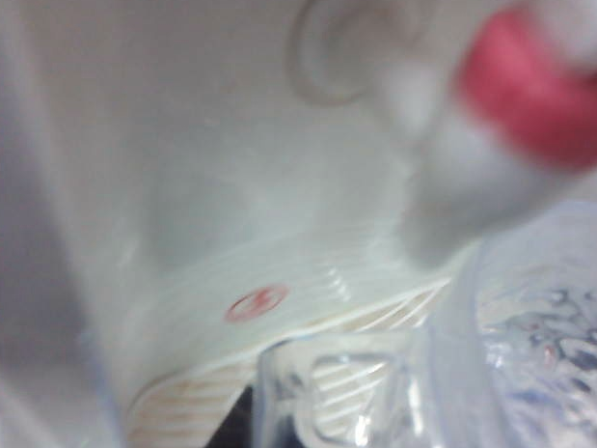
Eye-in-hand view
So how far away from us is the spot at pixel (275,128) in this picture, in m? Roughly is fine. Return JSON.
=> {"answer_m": 0.10}
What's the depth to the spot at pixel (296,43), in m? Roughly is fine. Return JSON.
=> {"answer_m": 0.09}
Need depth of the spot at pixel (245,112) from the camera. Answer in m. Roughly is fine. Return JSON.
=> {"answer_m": 0.10}
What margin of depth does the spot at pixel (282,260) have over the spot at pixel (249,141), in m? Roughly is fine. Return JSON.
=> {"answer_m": 0.05}
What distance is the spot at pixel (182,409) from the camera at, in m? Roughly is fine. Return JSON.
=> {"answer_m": 0.20}
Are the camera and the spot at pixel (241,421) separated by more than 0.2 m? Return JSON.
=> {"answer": false}
